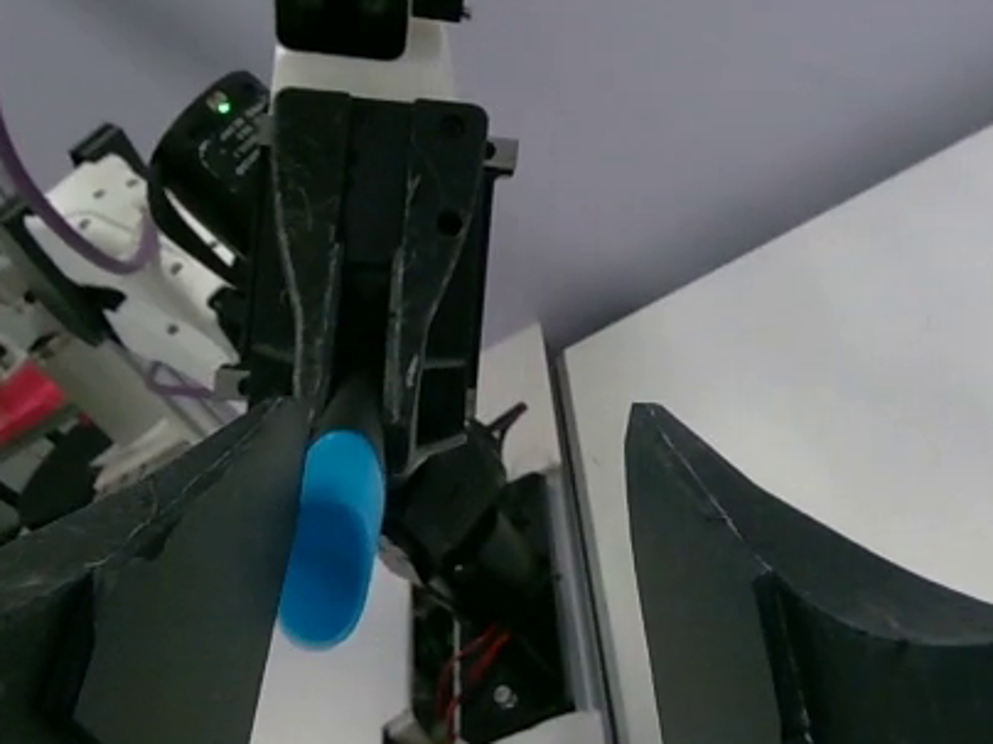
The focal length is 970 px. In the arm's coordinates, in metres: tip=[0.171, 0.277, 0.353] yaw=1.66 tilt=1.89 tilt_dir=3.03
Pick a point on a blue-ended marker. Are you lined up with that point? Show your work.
Blue-ended marker: at (333, 546)
Where the gripper would land if lowered vertically: below the image
Offset right in the image: about -0.023 m
Offset up in the image: about -0.012 m, ignoring height (the point only appears above the landing spot because of the viewpoint)
Image right, in the arm's axes = (cos(yaw), sin(yaw)) = (cos(1.66), sin(1.66)) = (-0.089, 0.996)
Image up, in the arm's axes = (-sin(yaw), cos(yaw)) = (-0.996, -0.089)
Move = offset right * image right + offset up * image up = -0.023 * (-0.089, 0.996) + (-0.012) * (-0.996, -0.089) = (0.014, -0.022) m
Goal = tip + move = (0.171, 0.277) + (0.014, -0.022) = (0.185, 0.255) m
Length of the move = sqrt(0.014^2 + (-0.022)^2) = 0.026 m
Lined up (within 0.02 m)? 0.026 >= 0.02, so no
